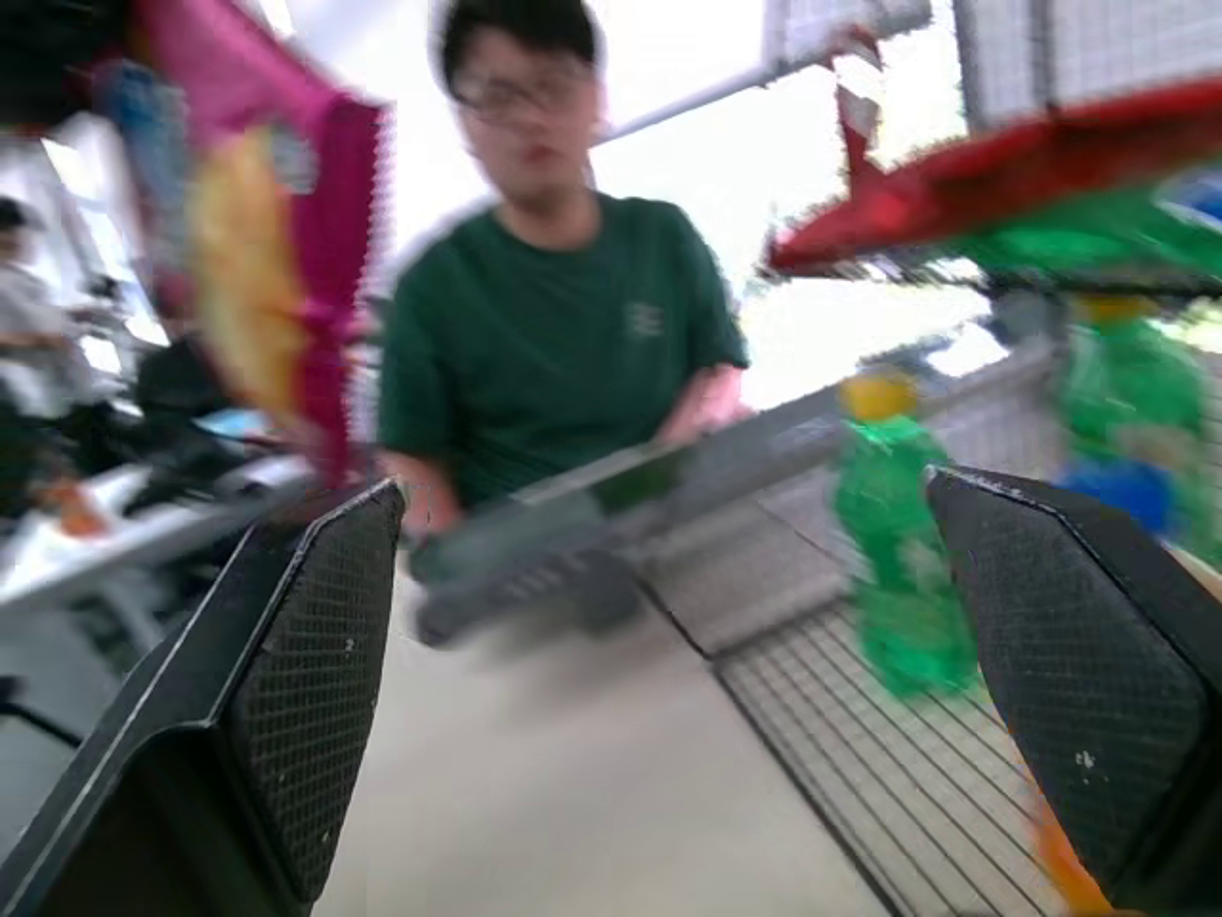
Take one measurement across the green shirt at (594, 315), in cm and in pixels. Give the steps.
Real size ≈ 42.7 cm
Edges: (381, 398), (716, 268)
Size in the image = √((716 - 381)² + (398 - 268)²) = 359 px
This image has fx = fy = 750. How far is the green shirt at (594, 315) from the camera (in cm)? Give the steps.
Distance from the camera = focal length · real size / size in the image = 750 · 42.7 / 359 = 89.2 cm
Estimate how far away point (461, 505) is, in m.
0.923
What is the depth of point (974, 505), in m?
0.092
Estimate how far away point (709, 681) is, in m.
0.447
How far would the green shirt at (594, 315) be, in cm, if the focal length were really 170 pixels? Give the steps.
Distance from the camera = focal length · real size / size in the image = 170 · 42.7 / 359 = 20.2 cm
